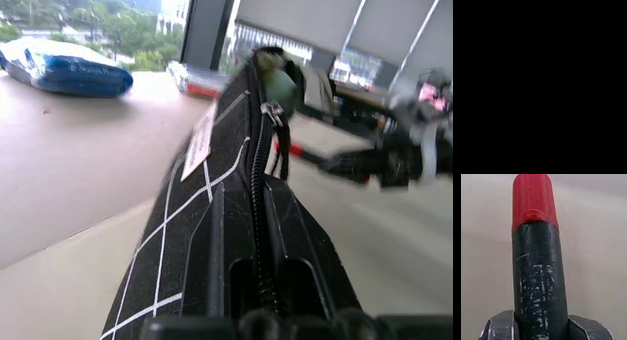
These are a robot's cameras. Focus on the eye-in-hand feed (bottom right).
The range from the camera to pixel (501, 322) is 8 centimetres.
In this image, the depth of pixel (548, 227) is roughly 11 centimetres.
Seen from the camera, pixel (535, 329) lies at a depth of 8 centimetres.
By my estimate, the red marker located at (537, 297) is 9 centimetres from the camera.
